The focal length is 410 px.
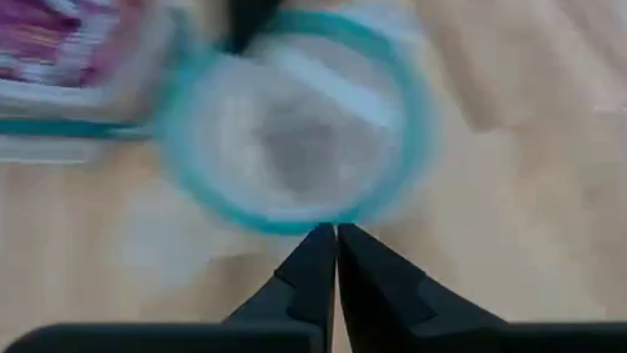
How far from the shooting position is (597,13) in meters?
0.33

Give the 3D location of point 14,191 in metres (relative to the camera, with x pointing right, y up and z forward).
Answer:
(-0.206, -0.010, 0.269)

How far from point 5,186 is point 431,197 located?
288 mm

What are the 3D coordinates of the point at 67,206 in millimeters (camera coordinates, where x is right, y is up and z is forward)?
(-163, -20, 263)

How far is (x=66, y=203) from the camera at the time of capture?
10.36 inches

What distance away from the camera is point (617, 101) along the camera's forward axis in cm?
28.3

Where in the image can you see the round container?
(298, 121)

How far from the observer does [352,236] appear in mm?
96

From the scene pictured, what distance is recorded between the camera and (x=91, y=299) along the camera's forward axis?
231 millimetres

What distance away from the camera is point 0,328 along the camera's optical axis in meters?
0.23

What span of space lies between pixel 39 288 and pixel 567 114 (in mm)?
360

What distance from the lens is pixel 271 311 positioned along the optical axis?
61 millimetres

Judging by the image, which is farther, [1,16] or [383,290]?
[1,16]

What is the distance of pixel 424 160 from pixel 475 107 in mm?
59

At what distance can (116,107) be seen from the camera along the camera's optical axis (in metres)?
0.23

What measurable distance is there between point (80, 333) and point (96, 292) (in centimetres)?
23.4

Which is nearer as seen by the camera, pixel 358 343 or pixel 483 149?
pixel 358 343

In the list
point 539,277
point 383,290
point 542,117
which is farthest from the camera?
point 542,117
